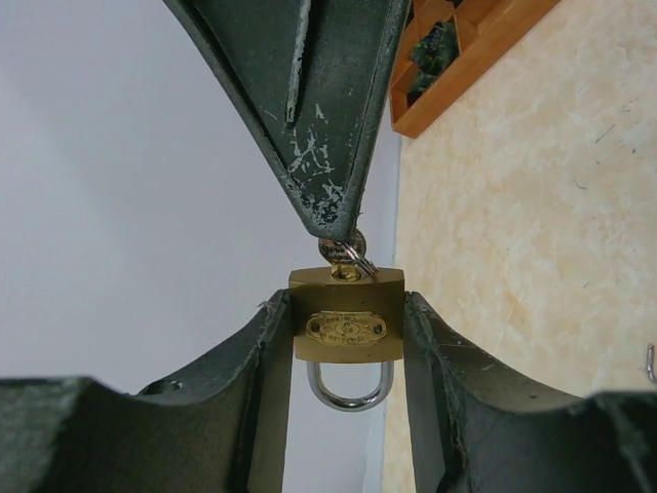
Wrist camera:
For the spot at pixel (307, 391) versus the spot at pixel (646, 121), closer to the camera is the spot at pixel (646, 121).
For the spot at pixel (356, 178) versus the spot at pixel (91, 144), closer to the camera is the spot at pixel (356, 178).
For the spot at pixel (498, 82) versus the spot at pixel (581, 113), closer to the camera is the spot at pixel (581, 113).
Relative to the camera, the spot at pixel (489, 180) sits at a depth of 56.6 cm.
